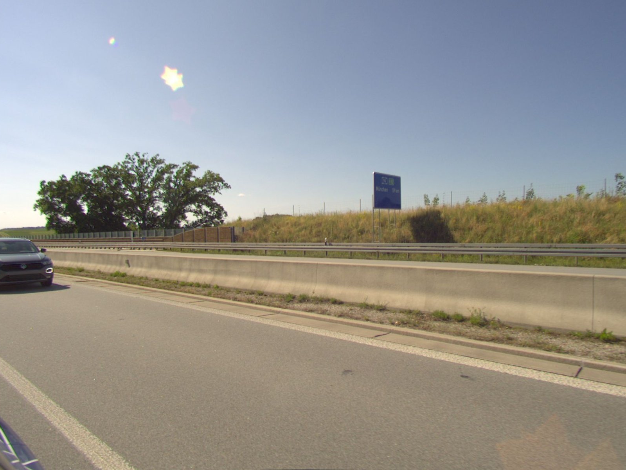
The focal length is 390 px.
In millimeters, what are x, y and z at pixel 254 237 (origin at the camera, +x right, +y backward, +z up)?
(-5287, -35370, -275)

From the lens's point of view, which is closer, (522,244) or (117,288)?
(117,288)

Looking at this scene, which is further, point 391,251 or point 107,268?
point 391,251

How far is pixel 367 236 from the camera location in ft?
93.6

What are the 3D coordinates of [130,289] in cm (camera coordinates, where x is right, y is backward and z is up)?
(-543, -1157, -157)

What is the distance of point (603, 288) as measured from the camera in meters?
5.28

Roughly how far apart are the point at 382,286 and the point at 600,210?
1951cm

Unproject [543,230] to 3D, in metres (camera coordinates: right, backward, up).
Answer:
(12.62, -21.55, 0.26)

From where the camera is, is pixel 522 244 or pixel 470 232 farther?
pixel 470 232

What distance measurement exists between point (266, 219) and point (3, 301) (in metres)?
29.3

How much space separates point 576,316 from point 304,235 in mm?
27777

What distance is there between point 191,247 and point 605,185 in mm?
31251

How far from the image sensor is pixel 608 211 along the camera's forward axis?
68.2 ft

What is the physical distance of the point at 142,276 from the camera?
13.4 meters

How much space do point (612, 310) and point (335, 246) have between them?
2013 centimetres

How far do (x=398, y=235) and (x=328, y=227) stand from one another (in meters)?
7.09

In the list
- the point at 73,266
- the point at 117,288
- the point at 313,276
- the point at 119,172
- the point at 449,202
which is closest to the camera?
the point at 313,276

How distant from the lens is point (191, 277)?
11.6 meters

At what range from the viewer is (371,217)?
101 ft

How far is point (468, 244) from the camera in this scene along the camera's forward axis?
1998 cm

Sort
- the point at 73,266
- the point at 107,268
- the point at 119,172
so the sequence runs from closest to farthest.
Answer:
the point at 107,268 < the point at 73,266 < the point at 119,172

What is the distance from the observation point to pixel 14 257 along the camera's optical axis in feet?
48.1

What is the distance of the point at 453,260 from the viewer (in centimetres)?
2015
